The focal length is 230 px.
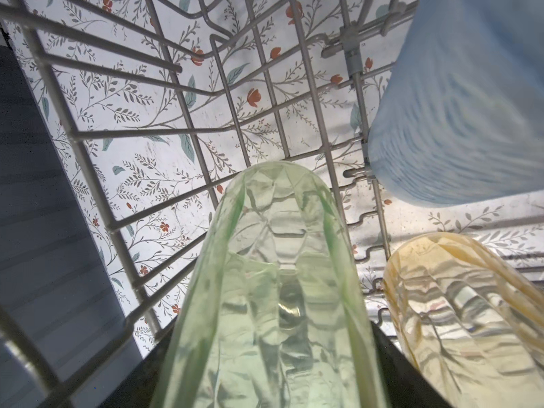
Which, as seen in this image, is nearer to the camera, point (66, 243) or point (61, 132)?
point (61, 132)

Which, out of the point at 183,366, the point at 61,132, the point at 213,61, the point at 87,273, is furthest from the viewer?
the point at 87,273

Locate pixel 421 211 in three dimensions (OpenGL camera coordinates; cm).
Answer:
(13.6, -0.7, -20.6)

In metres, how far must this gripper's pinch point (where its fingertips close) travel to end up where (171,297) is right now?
0.309

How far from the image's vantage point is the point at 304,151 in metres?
0.228

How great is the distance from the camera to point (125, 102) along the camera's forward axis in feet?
0.937

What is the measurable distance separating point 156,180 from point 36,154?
0.899 ft

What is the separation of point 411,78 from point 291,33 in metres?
0.175

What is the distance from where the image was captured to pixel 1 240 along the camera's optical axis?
1.115 feet

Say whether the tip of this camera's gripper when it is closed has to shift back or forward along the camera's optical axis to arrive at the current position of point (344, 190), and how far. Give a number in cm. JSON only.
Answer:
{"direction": "forward", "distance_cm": 12.4}

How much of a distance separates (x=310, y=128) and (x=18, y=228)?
18.35 inches

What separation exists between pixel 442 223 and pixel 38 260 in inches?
22.06

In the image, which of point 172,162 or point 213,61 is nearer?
point 213,61

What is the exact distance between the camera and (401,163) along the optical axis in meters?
0.106

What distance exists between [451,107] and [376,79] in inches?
6.40

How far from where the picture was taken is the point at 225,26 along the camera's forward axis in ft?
0.732

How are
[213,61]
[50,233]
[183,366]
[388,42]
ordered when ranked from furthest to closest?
[50,233] > [213,61] > [388,42] > [183,366]

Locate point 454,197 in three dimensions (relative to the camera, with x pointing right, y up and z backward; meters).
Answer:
(0.079, 0.003, -0.098)

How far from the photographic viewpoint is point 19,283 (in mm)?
347

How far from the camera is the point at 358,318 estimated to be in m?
0.075

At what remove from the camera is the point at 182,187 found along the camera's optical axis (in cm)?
28.9

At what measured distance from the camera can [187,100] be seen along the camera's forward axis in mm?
257

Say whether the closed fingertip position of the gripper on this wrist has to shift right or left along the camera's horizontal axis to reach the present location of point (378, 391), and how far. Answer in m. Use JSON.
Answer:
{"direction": "right", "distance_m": 0.030}

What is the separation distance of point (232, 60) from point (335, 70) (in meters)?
0.102

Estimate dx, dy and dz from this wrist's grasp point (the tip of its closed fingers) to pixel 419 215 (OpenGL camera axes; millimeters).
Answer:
(134, 41, -114)

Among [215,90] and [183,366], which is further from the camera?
[215,90]

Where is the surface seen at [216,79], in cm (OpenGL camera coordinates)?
(-5.8, 12.2, -24.0)
